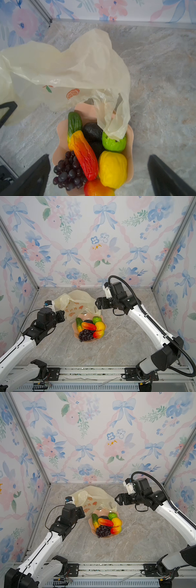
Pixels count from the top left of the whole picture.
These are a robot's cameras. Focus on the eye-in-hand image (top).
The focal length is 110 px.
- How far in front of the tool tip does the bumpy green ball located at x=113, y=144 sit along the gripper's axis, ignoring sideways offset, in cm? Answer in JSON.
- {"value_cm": 13.4}
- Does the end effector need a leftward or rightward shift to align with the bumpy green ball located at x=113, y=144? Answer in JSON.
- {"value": "right"}
